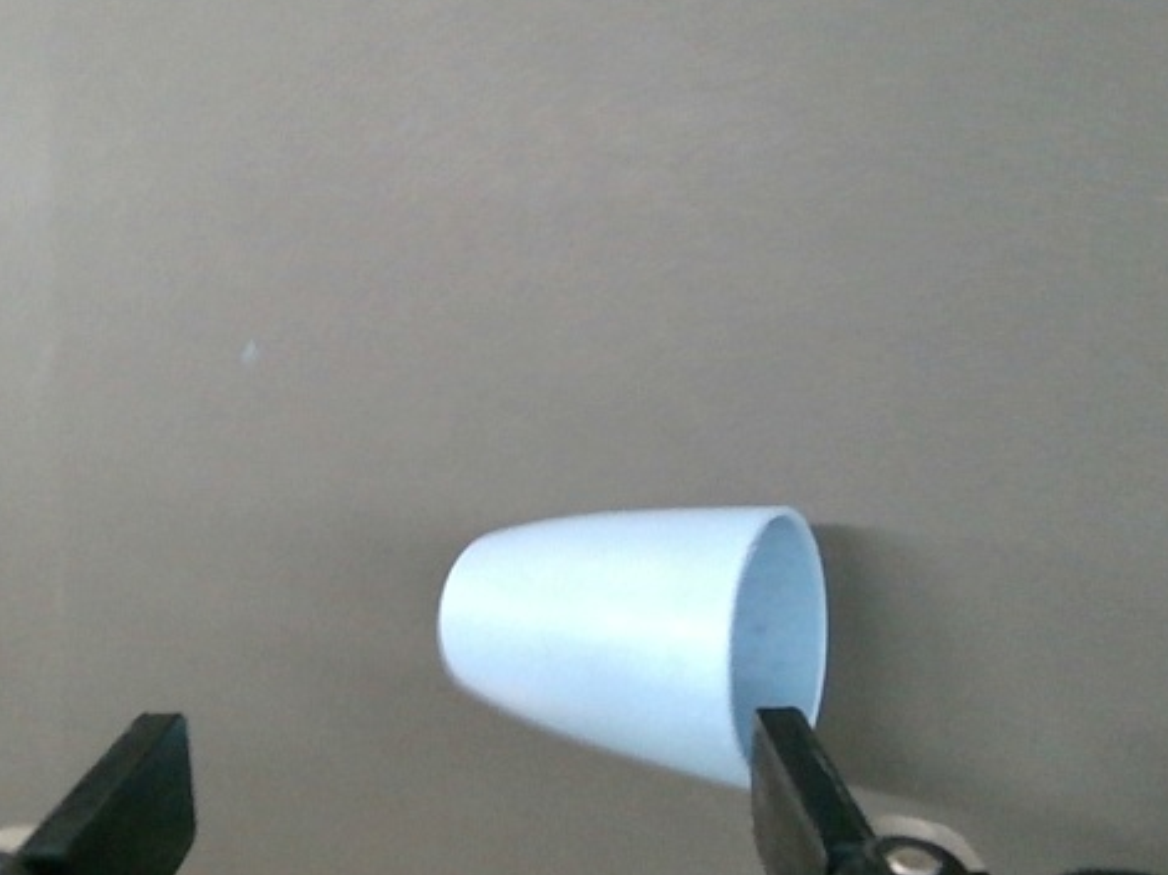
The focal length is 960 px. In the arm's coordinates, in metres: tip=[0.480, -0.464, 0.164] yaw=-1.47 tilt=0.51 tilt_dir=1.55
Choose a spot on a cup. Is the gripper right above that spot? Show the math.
Cup: pixel (626, 633)
Going straight down, the gripper lands at: (674, 639)
Offset right in the picture ≈ -0.015 m
Offset up in the picture ≈ 0.000 m
Picture right, in the arm's axes = (cos(yaw), sin(yaw)) = (cos(-1.47), sin(-1.47)) = (0.101, -0.995)
Picture up, in the arm's axes = (-sin(yaw), cos(yaw)) = (0.995, 0.101)
Move = offset right × picture right + offset up × picture up = -0.015 × (0.101, -0.995) + 0.000 × (0.995, 0.101) = (-0.002, 0.015) m
Target = tip + move = (0.480, -0.464) + (-0.002, 0.015) = (0.478, -0.449) m
Length of the move = √((-0.002)² + 0.015²) = 0.015 m
Lined up (within 0.02 m)? 0.015 < 0.02, so yes
